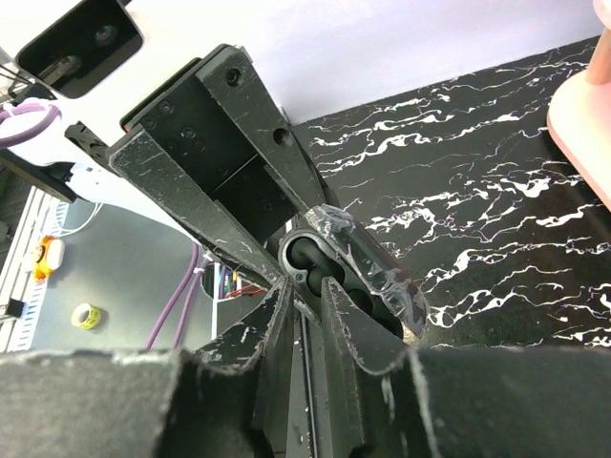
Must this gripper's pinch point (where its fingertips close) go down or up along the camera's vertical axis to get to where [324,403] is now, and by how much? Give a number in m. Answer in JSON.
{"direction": "down", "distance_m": 0.181}

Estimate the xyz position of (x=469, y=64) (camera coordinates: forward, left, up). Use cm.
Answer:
(60.9, -26.3, 27.7)

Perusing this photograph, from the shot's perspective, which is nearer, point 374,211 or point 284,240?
point 284,240

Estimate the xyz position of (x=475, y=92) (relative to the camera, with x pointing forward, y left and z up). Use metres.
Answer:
(0.583, -0.262, 0.222)

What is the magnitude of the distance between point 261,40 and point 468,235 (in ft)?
1.388

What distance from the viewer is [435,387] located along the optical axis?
0.031 meters

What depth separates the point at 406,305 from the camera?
135mm

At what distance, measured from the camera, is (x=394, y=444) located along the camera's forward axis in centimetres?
3.5

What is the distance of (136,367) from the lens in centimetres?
3.3

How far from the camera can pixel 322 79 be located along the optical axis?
0.647 meters

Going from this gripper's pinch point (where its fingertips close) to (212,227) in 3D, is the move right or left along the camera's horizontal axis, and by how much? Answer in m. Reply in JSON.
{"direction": "left", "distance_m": 0.042}

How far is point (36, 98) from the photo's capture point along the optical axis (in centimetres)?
41.5

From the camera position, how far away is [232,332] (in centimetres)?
8.9

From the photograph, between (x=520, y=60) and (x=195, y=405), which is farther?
(x=520, y=60)

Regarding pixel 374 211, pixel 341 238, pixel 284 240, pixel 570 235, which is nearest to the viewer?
pixel 341 238

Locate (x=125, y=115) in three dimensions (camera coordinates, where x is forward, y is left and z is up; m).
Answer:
(0.169, 0.084, 0.053)

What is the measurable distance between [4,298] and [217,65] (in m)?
0.740

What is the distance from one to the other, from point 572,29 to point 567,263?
0.403m

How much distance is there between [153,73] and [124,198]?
1.049ft

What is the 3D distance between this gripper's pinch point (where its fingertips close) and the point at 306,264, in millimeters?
12

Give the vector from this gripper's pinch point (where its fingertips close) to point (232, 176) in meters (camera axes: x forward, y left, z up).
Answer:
(0.046, 0.038, 0.049)

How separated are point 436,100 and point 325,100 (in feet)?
0.636

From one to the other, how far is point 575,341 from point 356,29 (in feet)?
1.673

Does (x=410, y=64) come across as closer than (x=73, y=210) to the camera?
Yes

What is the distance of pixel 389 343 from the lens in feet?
0.264

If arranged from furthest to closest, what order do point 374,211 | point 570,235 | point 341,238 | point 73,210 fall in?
point 73,210 > point 374,211 > point 570,235 > point 341,238

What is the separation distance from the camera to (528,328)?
0.411 meters
